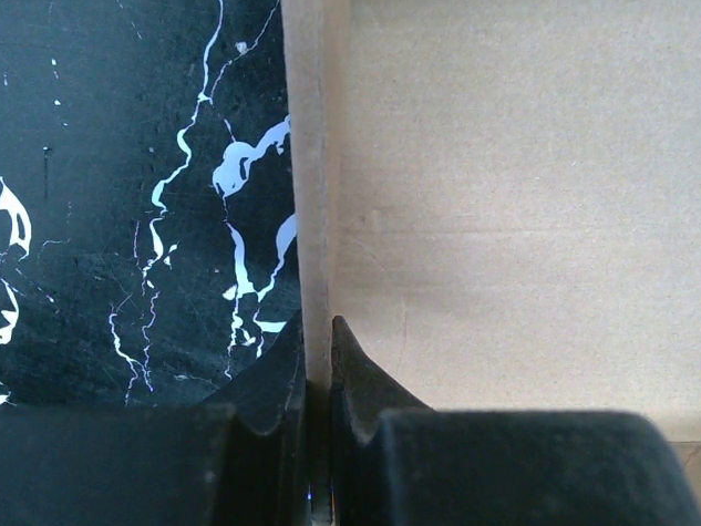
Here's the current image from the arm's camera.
[request] What's the depth to pixel (612, 317)? A rough figure will do. Say it as you would aloud.
[reply] One hundred seventy-one millimetres
[request] pixel (169, 269) vs pixel (191, 449), which is further away
[reply] Pixel (169, 269)
[request] Distance of pixel (191, 449) relative to pixel (612, 317)? A rough figure will do. Say it as you would aloud.
[reply] One hundred seventy-three millimetres
[request] Tell me the distance from the viewpoint to pixel (275, 247). A rough figure will do. Say it as you would aloud.
[reply] One hundred seventy-three millimetres
[request] Give me the range from the camera to pixel (181, 327). A rough figure will do. Say it as you would aloud.
[reply] One hundred ninety-three millimetres
[request] What's the depth of pixel (33, 294) in this frame? A rough figure will do. Say it as you would aloud.
[reply] One hundred eighty-eight millimetres
[request] the depth at pixel (90, 347)? A rough figure will do. Say it as you would aloud.
[reply] Two hundred millimetres
